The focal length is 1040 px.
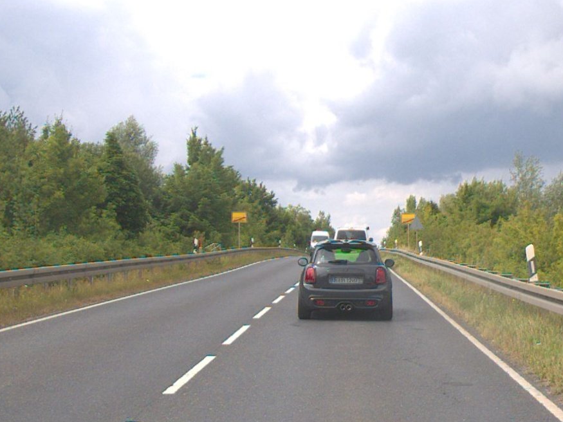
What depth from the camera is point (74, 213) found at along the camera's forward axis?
38.5 metres

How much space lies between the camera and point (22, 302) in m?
20.1

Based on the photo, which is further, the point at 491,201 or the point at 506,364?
the point at 491,201

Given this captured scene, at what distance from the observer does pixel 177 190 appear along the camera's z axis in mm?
74861

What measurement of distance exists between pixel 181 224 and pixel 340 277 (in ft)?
185

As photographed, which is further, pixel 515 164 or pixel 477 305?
pixel 515 164

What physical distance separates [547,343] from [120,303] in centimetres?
1246

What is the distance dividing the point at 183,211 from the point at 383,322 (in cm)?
5583

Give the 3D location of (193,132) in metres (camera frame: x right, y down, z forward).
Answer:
(-6.65, -5.69, 80.37)

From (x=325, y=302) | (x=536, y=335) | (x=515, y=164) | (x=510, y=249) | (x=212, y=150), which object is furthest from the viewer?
(x=212, y=150)

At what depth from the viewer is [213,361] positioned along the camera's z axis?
41.2 ft

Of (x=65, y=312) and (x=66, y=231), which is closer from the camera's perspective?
(x=65, y=312)

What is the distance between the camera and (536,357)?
12.0 m

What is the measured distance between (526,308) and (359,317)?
11.7ft

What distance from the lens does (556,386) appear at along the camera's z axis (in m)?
10.1

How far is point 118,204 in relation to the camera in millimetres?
46815

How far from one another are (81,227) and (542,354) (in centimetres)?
2811

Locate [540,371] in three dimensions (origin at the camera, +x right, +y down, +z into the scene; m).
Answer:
(2.88, 1.70, 11.36)

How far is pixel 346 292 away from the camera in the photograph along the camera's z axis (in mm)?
18096

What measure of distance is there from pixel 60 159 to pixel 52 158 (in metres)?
1.38

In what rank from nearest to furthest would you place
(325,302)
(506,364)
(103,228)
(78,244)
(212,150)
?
(506,364), (325,302), (78,244), (103,228), (212,150)

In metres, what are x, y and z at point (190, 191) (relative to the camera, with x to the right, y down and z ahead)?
(-6.29, -1.32, 73.50)

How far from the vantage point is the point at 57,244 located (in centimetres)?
3577
